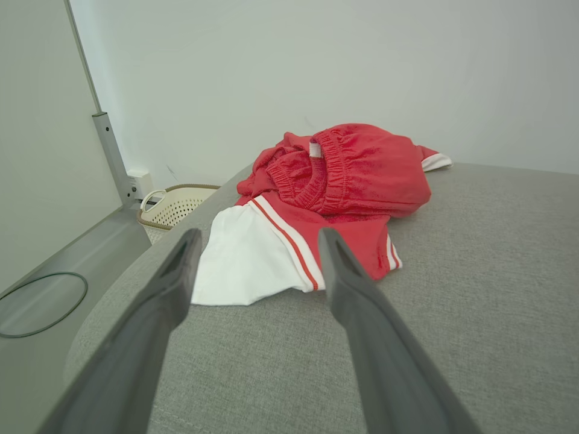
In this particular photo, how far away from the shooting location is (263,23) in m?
0.62

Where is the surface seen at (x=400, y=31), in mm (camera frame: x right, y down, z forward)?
(206, -349, 566)

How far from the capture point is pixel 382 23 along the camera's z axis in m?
0.57

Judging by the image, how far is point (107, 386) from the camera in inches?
2.08

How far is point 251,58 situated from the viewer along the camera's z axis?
66.5 cm

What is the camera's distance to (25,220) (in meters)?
0.63

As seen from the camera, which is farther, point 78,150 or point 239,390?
point 78,150

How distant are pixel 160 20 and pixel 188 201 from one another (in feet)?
1.59

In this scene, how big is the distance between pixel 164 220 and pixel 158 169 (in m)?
0.18

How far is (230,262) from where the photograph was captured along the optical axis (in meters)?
0.28

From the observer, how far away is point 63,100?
67.5 cm

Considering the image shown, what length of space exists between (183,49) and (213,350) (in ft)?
2.43

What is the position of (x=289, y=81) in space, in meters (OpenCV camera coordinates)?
(-0.003, -0.307, 0.666)

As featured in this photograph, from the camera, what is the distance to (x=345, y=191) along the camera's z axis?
275mm

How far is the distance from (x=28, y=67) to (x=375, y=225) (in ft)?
2.68

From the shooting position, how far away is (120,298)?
0.26m

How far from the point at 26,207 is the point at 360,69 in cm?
82.3

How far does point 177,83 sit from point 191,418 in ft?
2.57

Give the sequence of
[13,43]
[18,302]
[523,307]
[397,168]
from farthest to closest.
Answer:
[18,302] → [13,43] → [397,168] → [523,307]

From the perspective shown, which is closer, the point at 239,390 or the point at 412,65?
the point at 239,390

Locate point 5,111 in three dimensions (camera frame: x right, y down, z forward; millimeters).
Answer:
(-618, -231, 555)

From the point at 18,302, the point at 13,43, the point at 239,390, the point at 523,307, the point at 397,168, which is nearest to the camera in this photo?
the point at 239,390

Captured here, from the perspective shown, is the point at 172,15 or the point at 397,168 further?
the point at 172,15
